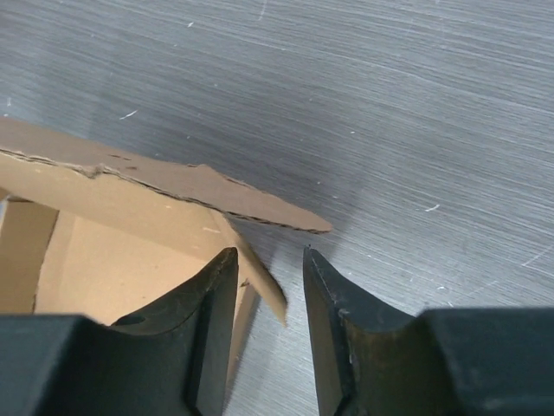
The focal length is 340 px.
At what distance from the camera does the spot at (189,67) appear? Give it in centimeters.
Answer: It's roughly 37.1 cm from the lens.
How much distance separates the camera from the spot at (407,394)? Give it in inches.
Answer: About 1.5 in from the camera.
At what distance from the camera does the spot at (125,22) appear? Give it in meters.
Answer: It's about 0.391 m away.
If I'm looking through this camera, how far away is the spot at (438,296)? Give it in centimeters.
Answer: It's 30.9 cm away.
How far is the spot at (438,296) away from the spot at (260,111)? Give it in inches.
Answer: About 9.7 in.
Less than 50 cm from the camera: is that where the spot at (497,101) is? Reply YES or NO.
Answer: YES.
